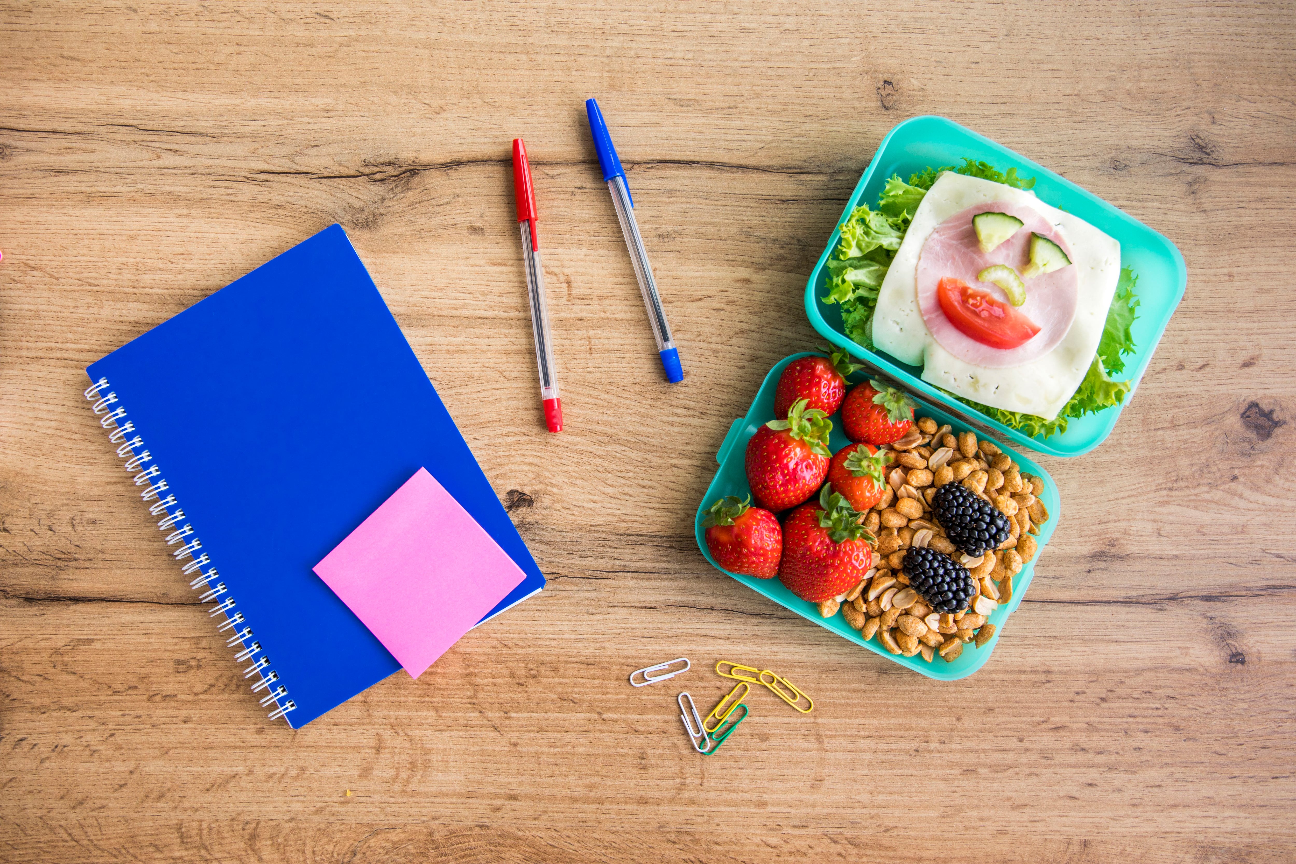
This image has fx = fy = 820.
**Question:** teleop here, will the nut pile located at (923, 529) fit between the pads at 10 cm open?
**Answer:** Yes.

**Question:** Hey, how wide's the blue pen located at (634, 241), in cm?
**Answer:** 0.8 cm.

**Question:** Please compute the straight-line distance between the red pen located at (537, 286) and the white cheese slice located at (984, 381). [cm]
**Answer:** 22.2 cm.

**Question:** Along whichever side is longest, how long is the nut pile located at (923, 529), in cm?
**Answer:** 11.3 cm.

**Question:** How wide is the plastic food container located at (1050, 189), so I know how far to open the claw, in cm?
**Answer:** 12.7 cm.

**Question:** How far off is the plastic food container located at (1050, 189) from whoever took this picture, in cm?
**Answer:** 41.2 cm.

